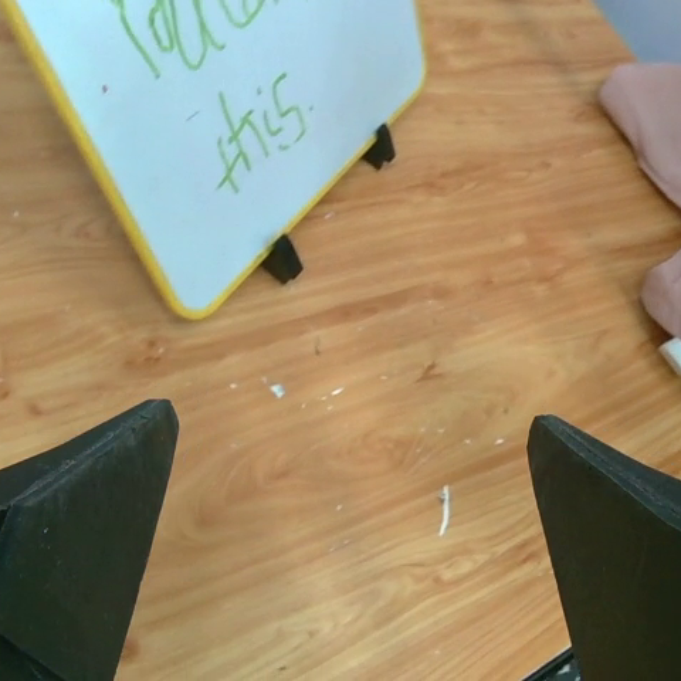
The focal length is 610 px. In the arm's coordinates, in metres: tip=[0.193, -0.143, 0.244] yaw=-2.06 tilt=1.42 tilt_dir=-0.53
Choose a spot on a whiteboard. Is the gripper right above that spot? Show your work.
Whiteboard: pixel (342, 64)
Going straight down, the gripper lands at: (221, 583)
Gap right in the image ≈ 0.028 m
Gap up in the image ≈ 0.345 m
Image right, in the arm's axes = (cos(yaw), sin(yaw)) = (cos(-2.06), sin(-2.06)) = (-0.470, -0.883)
Image up, in the arm's axes = (-sin(yaw), cos(yaw)) = (0.883, -0.470)
Move = gap right × image right + gap up × image up = 0.028 × (-0.470, -0.883) + 0.345 × (0.883, -0.470) = (0.291, -0.187) m
Target = tip + move = (0.193, -0.143) + (0.291, -0.187) = (0.484, -0.330) m
Length of the move = √(0.291² + (-0.187)²) = 0.346 m
Lined up (within 0.02 m)? 0.346 ≥ 0.02, so no
